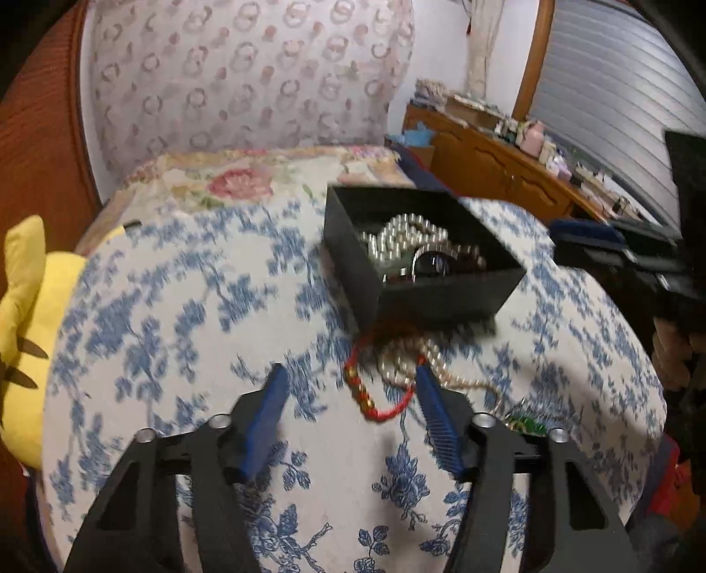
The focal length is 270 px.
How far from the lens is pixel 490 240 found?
0.698 ft

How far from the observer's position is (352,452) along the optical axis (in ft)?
0.438

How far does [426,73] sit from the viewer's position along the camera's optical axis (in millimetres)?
1591

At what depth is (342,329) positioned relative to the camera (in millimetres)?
190

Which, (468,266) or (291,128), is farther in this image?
(291,128)

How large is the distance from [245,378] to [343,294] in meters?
0.098

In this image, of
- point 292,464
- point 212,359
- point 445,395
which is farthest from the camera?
point 212,359

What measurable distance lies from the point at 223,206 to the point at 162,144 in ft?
4.396

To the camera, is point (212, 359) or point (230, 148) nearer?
point (212, 359)

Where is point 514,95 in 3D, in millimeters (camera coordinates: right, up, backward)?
(1172, 1479, -1274)

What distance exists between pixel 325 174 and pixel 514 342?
1013mm

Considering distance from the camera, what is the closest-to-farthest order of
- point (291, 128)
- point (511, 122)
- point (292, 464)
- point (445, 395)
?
1. point (445, 395)
2. point (292, 464)
3. point (511, 122)
4. point (291, 128)

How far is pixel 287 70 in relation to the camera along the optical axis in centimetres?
130.3

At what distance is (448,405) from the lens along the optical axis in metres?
0.084

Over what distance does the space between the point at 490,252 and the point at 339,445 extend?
0.636ft

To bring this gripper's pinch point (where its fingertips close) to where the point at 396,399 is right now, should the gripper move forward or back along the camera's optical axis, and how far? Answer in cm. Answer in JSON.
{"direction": "forward", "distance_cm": 2.9}

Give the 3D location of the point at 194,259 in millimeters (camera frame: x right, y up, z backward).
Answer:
(-143, 36, -214)

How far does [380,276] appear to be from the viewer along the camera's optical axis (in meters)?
0.146

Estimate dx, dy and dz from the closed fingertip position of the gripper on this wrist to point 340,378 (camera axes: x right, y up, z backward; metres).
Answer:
(-0.007, -0.014, -0.034)

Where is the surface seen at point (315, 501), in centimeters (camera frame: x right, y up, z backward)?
(-2.0, -10.5, -11.2)

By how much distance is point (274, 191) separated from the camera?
875mm

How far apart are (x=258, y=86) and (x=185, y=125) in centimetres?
56.0

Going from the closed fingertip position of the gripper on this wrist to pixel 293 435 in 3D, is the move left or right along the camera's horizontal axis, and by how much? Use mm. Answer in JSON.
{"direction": "left", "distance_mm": 33}

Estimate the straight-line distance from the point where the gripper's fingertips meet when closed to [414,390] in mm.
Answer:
58

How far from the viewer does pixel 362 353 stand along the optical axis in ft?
0.587

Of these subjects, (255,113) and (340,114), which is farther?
(340,114)

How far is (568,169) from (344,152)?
1299 mm
